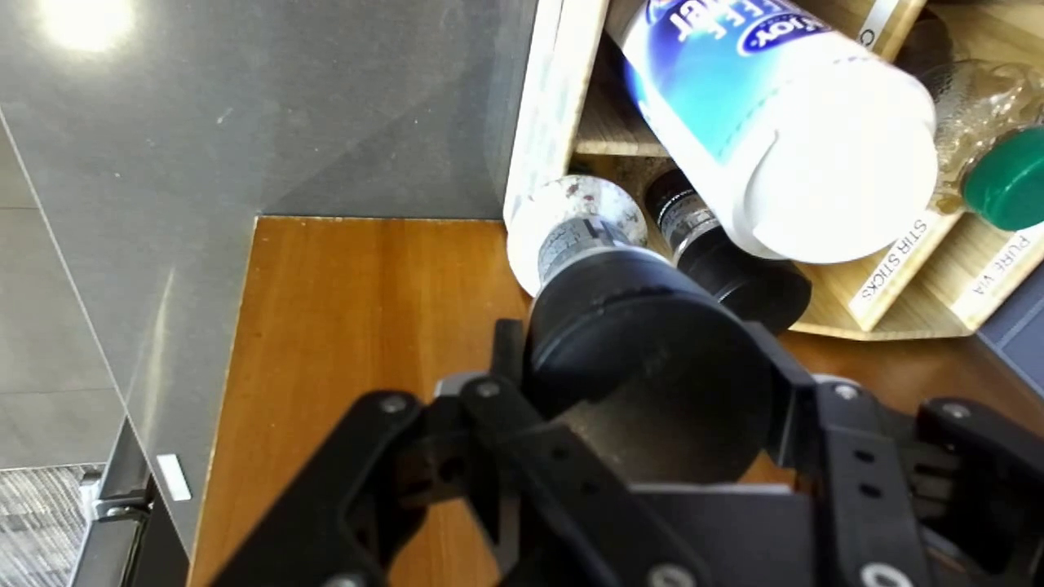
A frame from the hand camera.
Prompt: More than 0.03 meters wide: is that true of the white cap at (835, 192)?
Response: yes

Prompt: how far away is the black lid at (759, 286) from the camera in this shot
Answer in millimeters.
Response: 299

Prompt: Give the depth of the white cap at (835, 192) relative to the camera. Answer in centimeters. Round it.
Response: 20

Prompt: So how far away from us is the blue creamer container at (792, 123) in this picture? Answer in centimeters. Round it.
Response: 20

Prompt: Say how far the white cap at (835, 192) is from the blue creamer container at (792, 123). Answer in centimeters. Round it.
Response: 3

